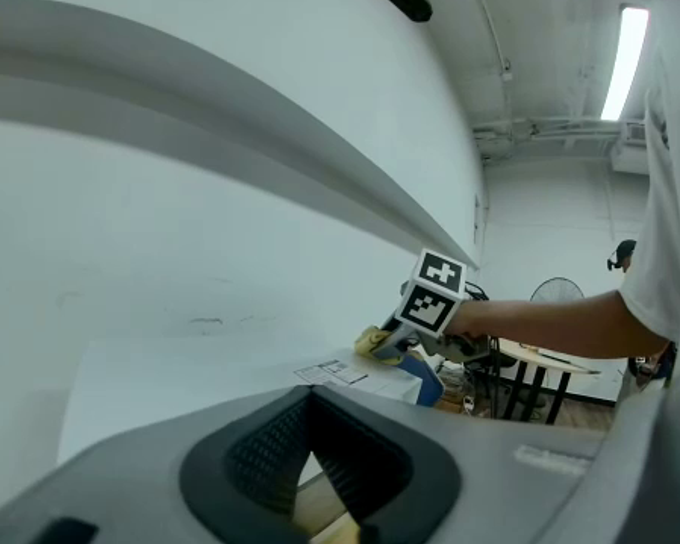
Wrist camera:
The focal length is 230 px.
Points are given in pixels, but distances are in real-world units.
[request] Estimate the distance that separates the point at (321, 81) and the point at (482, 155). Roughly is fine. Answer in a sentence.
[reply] The distance of the point at (321, 81) from the point at (482, 155) is about 323 cm.
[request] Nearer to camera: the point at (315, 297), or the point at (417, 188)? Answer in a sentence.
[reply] For the point at (315, 297) versus the point at (417, 188), closer to the camera is the point at (315, 297).
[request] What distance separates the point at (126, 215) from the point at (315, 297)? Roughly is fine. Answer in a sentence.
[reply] The straight-line distance between the point at (126, 215) and the point at (315, 297) is 58 cm.
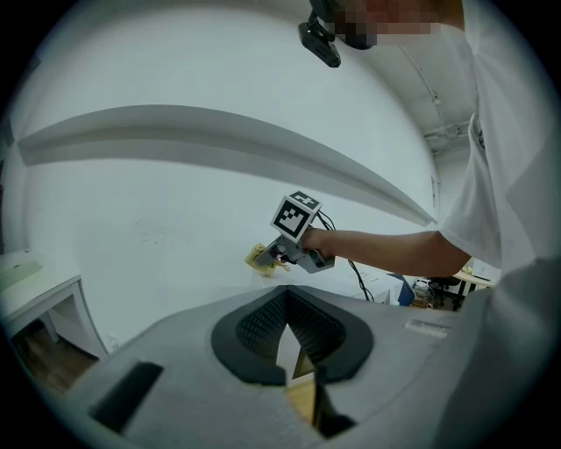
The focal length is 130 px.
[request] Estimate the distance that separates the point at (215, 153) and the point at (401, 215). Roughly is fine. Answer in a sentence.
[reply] The distance of the point at (215, 153) from the point at (401, 215) is about 164 cm.
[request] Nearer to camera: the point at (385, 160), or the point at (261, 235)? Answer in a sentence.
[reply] For the point at (385, 160) versus the point at (261, 235), closer to the camera is the point at (261, 235).
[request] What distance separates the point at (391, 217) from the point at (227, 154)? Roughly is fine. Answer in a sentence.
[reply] The straight-line distance between the point at (391, 217) and the point at (227, 154) is 135 cm.
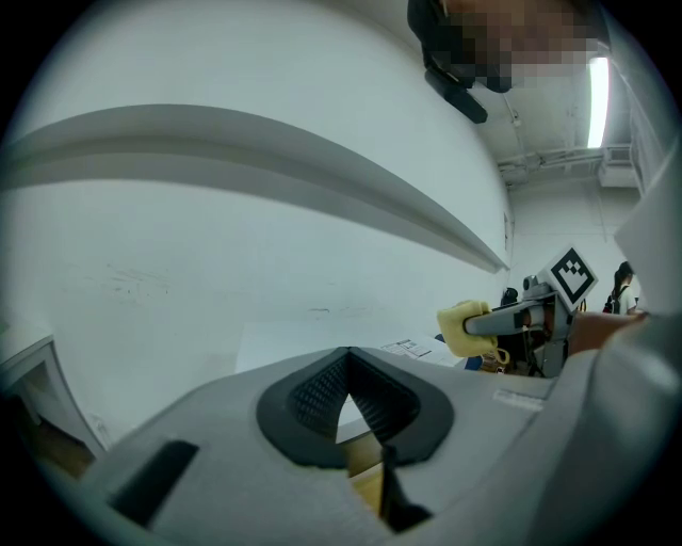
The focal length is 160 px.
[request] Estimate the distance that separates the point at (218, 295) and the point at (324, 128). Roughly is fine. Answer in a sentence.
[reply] The distance of the point at (218, 295) from the point at (324, 128) is about 57 cm.
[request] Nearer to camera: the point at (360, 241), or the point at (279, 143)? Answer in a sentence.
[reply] For the point at (360, 241) versus the point at (279, 143), closer to the camera is the point at (279, 143).
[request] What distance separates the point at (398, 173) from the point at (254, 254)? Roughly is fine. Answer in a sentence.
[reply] The straight-line distance between the point at (398, 173) and the point at (254, 254) is 56 cm.
